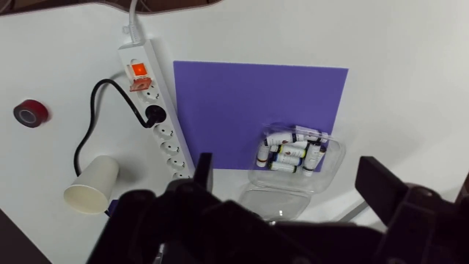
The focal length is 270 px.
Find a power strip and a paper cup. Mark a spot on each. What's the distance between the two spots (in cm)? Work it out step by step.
Power strip: at (148, 88), depth ≈ 48.6 cm
Paper cup: at (87, 195), depth ≈ 56.0 cm
Gap across the image ≈ 26.0 cm
Depth gap = 56.0 - 48.6 = 7.4 cm
Straight-line distance = √(gap across the image² + depth gap²) = √(26.0² + 7.4²) = 27.0 cm
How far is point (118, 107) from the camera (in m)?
0.554
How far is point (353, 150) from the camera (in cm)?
62.4
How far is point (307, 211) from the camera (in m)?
0.743
